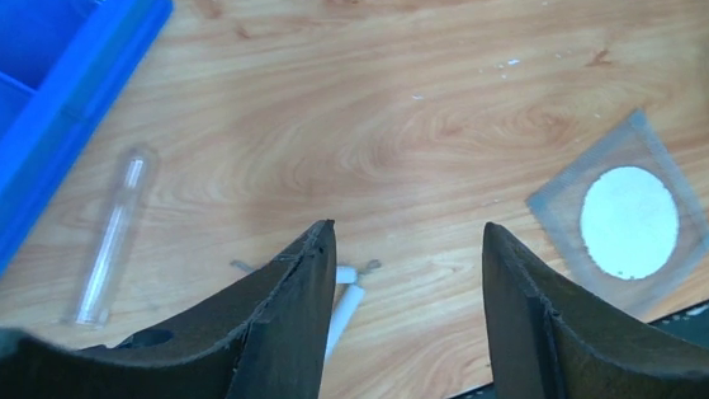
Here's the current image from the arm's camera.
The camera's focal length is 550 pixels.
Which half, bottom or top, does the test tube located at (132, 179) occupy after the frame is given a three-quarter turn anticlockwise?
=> Top
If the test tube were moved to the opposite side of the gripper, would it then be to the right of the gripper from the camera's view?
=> Yes
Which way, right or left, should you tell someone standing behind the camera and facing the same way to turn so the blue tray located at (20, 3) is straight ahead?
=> Left
